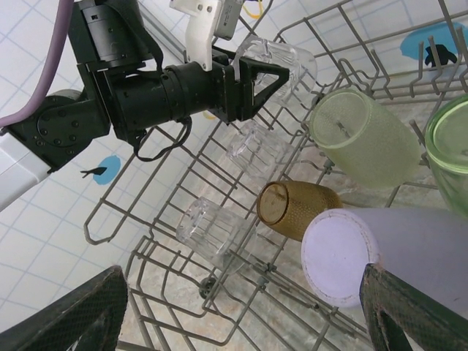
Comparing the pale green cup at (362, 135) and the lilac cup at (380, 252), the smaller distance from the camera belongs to the lilac cup.
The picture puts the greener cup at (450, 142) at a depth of 7.8 in.
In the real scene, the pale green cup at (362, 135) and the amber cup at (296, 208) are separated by 3.8 in, point to point.
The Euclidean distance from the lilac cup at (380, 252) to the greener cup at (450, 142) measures 4.1 in.
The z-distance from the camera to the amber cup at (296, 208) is 11.6 in.
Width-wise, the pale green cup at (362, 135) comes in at 2.6 in.
